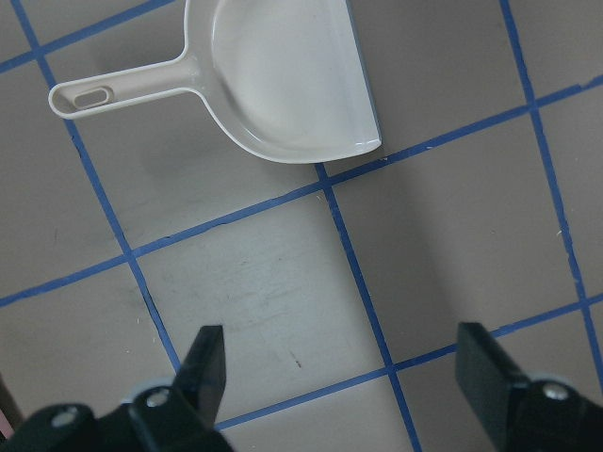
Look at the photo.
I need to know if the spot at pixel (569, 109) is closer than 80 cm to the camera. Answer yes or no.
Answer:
yes
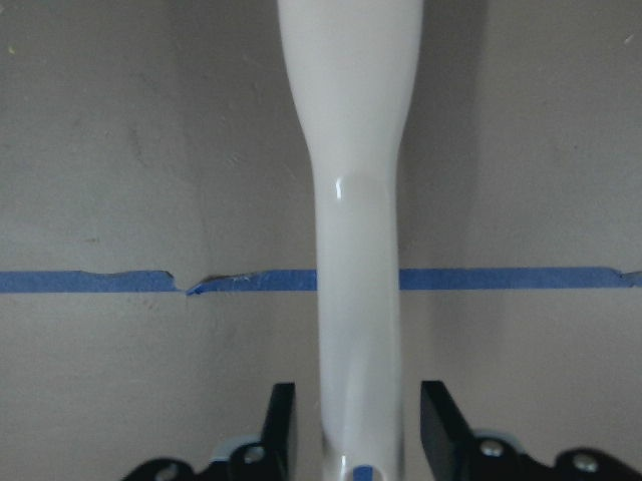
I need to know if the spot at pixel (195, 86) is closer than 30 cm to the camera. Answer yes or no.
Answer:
yes
